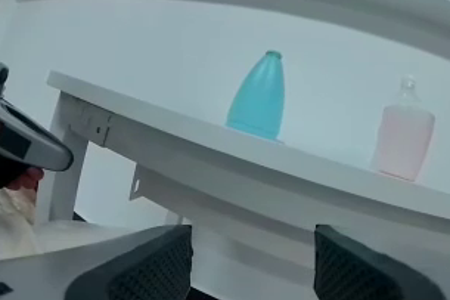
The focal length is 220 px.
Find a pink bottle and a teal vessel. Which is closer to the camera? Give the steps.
Pink bottle: pixel (405, 130), depth ≈ 27.4 cm
Teal vessel: pixel (258, 96), depth ≈ 31.6 cm
Comparison: 27.4 < 31.6
Answer: pink bottle
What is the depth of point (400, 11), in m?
0.813
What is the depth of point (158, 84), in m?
0.975
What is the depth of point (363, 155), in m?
0.758
